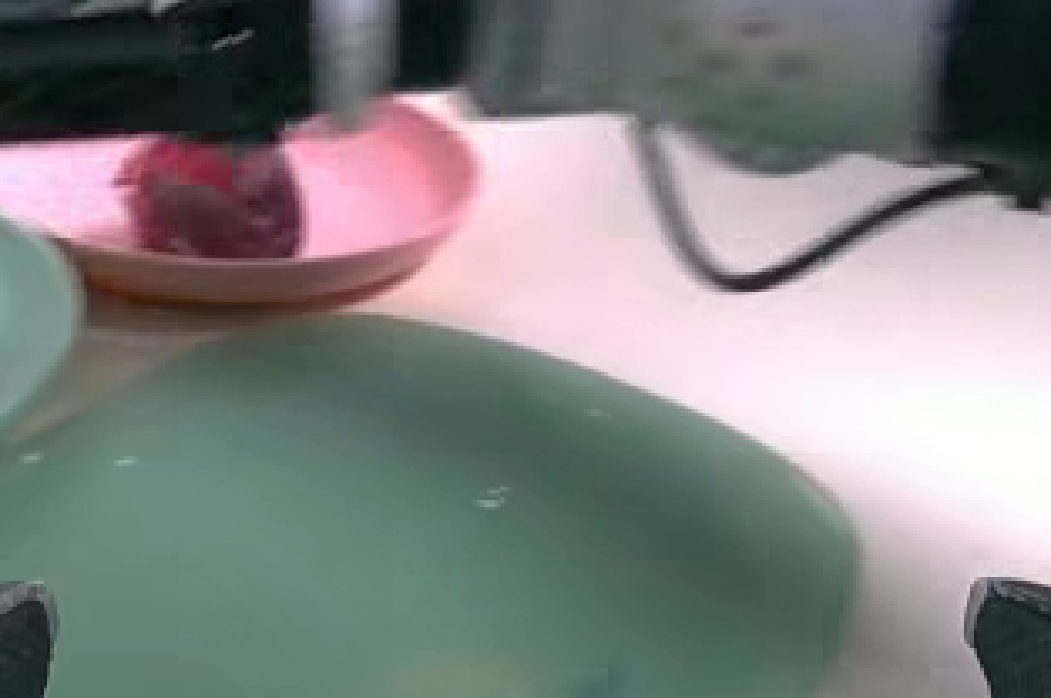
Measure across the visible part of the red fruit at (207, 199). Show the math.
Actual size ≈ 5.7 cm
Opposite edges: (122, 199), (300, 199)
Apparent size = 300 − 122 = 178 px
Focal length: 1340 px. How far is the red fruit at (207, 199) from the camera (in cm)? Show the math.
Depth = focal length × actual size ÷ apparent size = 1340 × 5.7 ÷ 178 = 42.9 cm
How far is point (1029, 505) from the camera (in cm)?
37.7
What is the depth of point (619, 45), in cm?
29.1
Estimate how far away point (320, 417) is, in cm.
37.7
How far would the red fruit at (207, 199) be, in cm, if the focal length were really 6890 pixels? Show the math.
Depth = focal length × actual size ÷ apparent size = 6890 × 5.7 ÷ 178 = 220.6 cm
